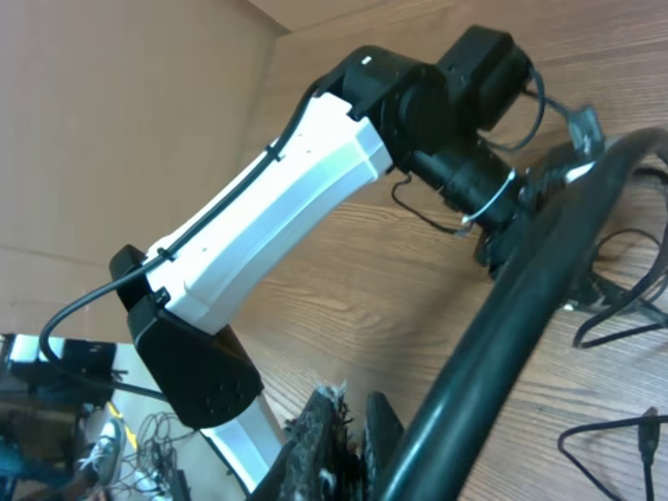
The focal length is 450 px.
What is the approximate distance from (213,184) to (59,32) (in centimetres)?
38.8

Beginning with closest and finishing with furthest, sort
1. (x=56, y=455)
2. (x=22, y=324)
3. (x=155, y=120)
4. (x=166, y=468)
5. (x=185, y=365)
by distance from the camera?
(x=185, y=365) → (x=22, y=324) → (x=155, y=120) → (x=166, y=468) → (x=56, y=455)

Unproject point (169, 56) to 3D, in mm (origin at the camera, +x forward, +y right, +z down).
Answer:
(940, -336, -398)

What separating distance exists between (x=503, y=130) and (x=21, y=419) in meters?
4.157

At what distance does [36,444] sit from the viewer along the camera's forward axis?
11.662 ft

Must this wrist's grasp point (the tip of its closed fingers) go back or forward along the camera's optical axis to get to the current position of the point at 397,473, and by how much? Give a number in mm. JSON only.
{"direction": "back", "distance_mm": 37}

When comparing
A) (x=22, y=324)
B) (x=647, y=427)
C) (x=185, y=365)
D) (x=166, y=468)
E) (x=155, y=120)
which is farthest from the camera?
(x=166, y=468)

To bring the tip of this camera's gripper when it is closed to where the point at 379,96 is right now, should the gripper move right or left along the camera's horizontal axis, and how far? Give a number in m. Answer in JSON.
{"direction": "right", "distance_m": 0.025}

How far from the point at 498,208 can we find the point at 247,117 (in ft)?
2.742

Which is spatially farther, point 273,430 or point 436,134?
point 273,430

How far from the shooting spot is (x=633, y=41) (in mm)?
479

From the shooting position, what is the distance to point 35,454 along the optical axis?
3526mm

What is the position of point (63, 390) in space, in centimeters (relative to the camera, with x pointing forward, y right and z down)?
(367.1, -212.6, 110.1)

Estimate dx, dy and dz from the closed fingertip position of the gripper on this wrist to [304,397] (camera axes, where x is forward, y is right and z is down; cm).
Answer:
(64.7, -5.3, 20.5)

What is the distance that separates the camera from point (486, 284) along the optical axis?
1.796 feet

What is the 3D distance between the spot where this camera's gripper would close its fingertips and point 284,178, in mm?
229

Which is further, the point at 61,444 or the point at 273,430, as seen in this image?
the point at 61,444

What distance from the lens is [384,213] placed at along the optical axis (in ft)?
2.294

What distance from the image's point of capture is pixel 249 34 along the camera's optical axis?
1.042 meters

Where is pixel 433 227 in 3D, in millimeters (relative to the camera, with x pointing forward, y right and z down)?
(626, 140, -32)

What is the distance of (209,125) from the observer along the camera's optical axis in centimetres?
101.8

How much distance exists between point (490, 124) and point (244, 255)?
226 millimetres

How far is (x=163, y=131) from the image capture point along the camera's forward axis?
37.66 inches

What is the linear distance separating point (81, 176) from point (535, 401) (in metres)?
0.854

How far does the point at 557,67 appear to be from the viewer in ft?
1.769

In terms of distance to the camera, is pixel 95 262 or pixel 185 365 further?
pixel 95 262

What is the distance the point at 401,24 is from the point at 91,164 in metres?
0.629
